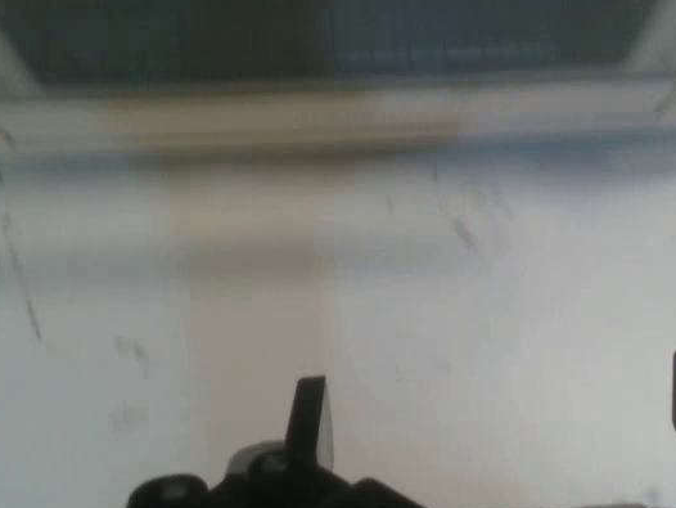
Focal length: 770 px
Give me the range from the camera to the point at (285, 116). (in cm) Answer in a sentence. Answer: The depth is 46.7 cm.
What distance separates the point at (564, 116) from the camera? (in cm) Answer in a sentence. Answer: That's 48.2 cm.
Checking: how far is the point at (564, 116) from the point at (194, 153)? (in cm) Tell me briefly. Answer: Straight line: 23.3 cm.
